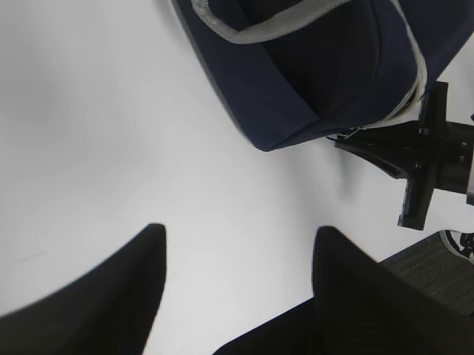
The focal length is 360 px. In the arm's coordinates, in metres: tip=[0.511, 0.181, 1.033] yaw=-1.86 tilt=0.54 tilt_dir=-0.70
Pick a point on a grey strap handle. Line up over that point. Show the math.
Grey strap handle: pixel (306, 11)
Spot straight below the gripper: (180, 225)
Error right in the image ≈ 0.060 m
Error up in the image ≈ 0.142 m
Image right, in the arm's axes = (cos(yaw), sin(yaw)) = (cos(-1.86), sin(-1.86)) = (-0.285, -0.958)
Image up, in the arm's axes = (-sin(yaw), cos(yaw)) = (0.958, -0.285)
Move = error right × image right + error up × image up = 0.060 × (-0.285, -0.958) + 0.142 × (0.958, -0.285) = (0.119, -0.098) m
New position = tip + move = (0.511, 0.181) + (0.119, -0.098) = (0.630, 0.083) m
Length of the move = √(0.119² + (-0.098)²) = 0.154 m
Lined up before the move (within 0.02 m)? 0.154 ≥ 0.02, so no
